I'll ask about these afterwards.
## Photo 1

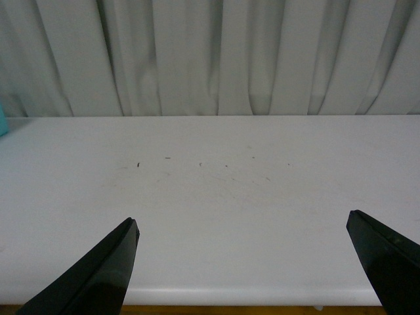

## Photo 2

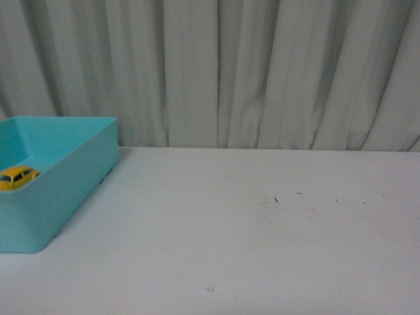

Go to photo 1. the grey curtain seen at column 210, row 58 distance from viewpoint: 60 centimeters
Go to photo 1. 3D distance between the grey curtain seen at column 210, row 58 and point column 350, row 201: 42 centimeters
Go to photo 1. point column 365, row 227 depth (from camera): 9 centimeters
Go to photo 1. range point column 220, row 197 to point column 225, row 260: 12 centimeters
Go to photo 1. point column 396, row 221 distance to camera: 38 centimeters
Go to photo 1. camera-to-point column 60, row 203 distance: 42 centimeters
